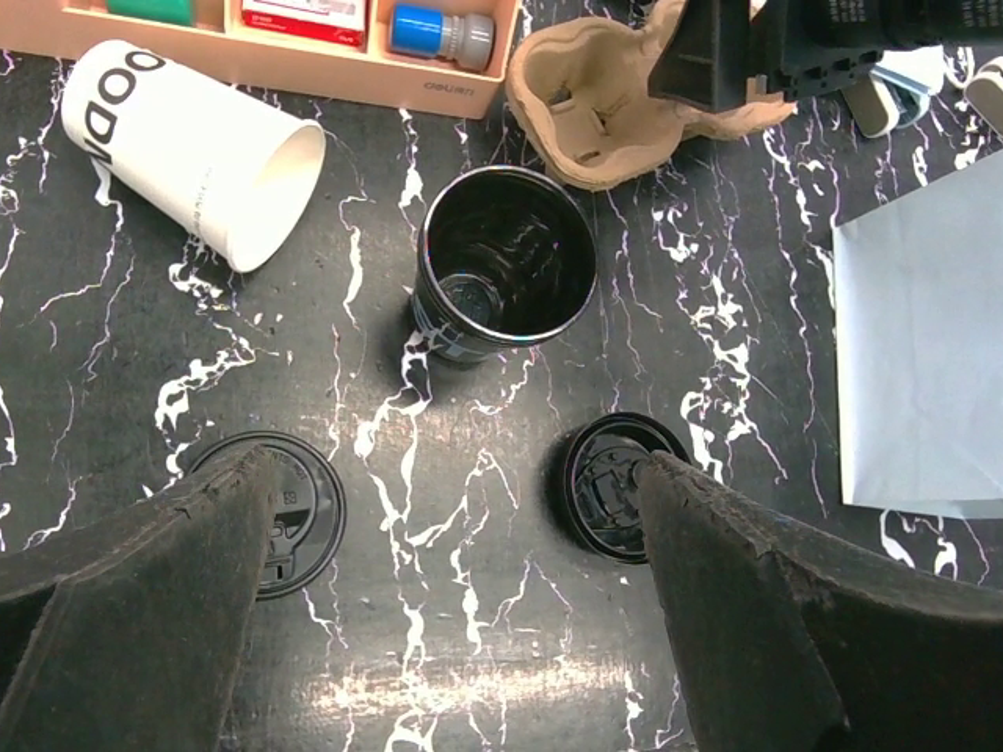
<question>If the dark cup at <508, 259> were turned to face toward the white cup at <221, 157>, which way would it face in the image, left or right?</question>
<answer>Left.</answer>
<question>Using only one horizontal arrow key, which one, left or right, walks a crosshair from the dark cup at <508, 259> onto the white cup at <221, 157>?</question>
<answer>Left.</answer>
